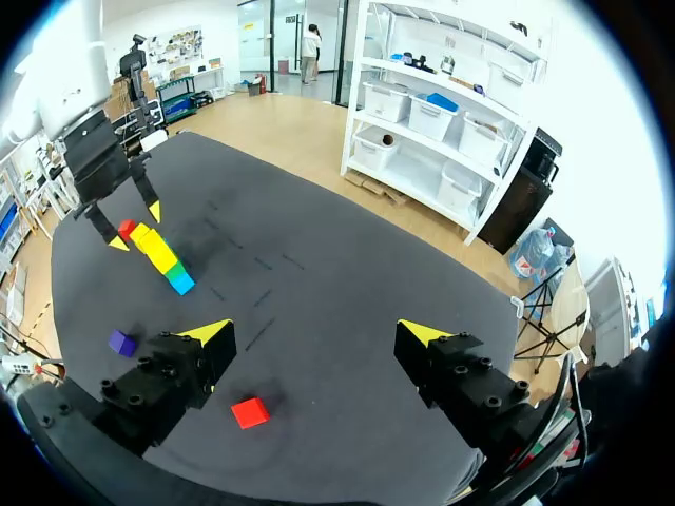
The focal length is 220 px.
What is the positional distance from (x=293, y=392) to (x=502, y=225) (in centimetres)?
162.6

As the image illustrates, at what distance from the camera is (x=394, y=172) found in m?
1.500

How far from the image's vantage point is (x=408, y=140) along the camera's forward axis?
5.237 ft

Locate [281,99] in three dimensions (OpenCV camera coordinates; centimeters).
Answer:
(-68.9, -235.1, 297.0)

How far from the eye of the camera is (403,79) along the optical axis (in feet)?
4.127

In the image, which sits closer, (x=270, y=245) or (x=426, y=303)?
(x=426, y=303)

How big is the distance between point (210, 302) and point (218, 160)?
0.412 metres

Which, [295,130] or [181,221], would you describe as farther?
[295,130]

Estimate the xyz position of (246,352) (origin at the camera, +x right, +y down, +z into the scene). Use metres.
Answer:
(-0.099, 0.136, 0.250)

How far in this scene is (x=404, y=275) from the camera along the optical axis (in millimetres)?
338

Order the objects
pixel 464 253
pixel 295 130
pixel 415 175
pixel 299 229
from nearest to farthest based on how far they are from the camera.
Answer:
pixel 299 229 → pixel 464 253 → pixel 415 175 → pixel 295 130

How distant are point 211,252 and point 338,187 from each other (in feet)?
4.503

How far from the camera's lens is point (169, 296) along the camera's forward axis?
28.3 centimetres

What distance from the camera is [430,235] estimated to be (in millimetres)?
1364

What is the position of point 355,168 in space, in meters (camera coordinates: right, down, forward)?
(0.237, -0.583, 1.585)

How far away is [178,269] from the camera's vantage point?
265 millimetres

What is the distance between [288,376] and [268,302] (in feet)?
0.354

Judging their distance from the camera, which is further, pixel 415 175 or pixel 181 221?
pixel 415 175

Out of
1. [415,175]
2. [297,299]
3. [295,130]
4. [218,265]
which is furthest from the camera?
[295,130]

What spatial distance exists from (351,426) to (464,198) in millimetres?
1435

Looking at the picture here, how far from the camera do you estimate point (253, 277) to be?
0.321m

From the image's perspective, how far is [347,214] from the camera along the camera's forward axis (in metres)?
0.416

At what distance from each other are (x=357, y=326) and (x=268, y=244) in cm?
19.2
